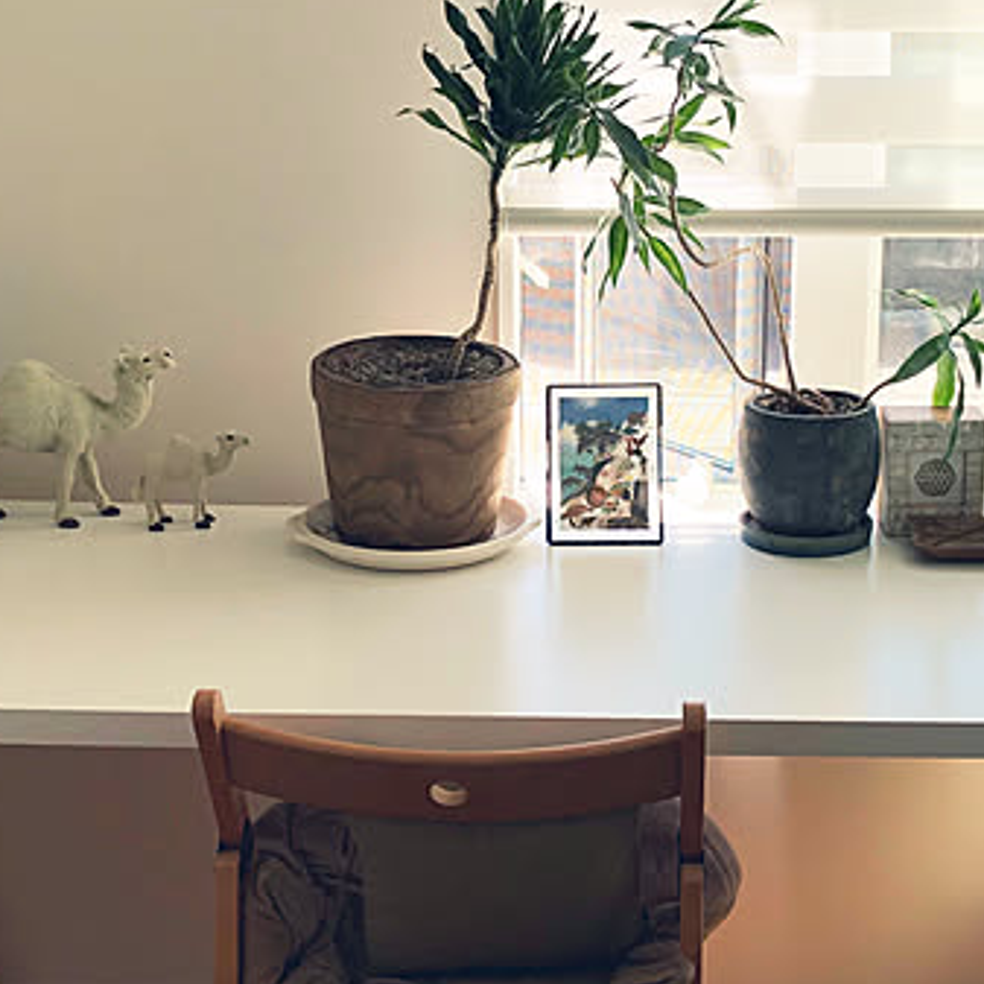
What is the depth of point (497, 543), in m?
1.896
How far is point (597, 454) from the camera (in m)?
1.978
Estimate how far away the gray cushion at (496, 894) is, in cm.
155.6
